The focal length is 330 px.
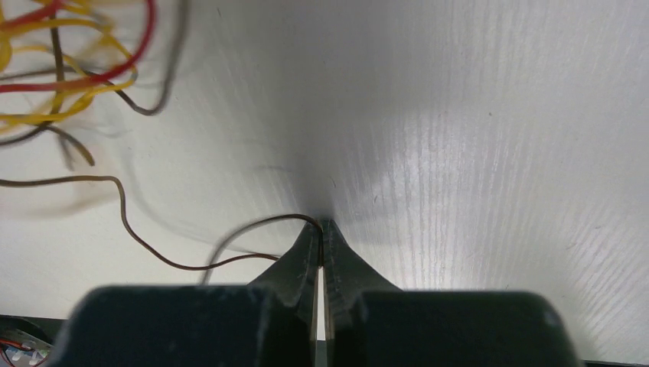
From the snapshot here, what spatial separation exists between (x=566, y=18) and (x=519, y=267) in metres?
0.115

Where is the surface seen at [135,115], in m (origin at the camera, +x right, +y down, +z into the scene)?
(-0.071, -0.026, 0.123)

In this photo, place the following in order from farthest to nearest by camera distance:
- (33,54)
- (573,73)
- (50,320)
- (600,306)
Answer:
(50,320) > (600,306) > (33,54) > (573,73)

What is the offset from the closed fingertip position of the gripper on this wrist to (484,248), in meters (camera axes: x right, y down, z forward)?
(0.075, 0.012, 0.001)

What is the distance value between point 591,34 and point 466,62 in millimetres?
30

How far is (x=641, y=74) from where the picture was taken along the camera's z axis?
0.088 meters

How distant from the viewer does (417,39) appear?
0.090 m

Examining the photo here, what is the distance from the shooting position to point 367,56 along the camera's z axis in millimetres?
96

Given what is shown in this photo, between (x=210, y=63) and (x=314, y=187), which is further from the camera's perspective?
(x=314, y=187)

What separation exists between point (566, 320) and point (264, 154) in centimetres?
19.7

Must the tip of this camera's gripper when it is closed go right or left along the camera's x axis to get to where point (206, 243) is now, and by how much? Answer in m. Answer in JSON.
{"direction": "left", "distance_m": 0.064}

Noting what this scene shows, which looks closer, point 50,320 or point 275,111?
point 275,111

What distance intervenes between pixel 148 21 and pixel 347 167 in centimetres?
8.0

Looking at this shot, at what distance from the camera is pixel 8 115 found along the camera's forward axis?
0.433ft

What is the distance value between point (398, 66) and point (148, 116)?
9.2 cm

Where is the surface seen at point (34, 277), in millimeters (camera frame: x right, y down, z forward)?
(-221, 72, 247)

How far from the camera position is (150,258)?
0.655ft

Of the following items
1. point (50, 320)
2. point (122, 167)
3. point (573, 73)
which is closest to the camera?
point (573, 73)

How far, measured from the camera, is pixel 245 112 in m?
0.116

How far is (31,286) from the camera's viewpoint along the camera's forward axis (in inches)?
10.31

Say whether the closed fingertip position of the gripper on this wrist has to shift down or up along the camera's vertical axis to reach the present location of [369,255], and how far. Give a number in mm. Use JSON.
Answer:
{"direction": "down", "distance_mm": 19}

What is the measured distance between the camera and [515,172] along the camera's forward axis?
0.117 metres

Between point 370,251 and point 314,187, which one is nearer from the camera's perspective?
point 314,187

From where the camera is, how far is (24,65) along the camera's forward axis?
11.4 cm

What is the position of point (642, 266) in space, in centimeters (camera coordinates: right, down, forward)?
(13.9, 3.7, 14.2)

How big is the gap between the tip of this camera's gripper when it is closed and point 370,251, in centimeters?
3.3

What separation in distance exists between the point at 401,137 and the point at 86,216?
172 millimetres
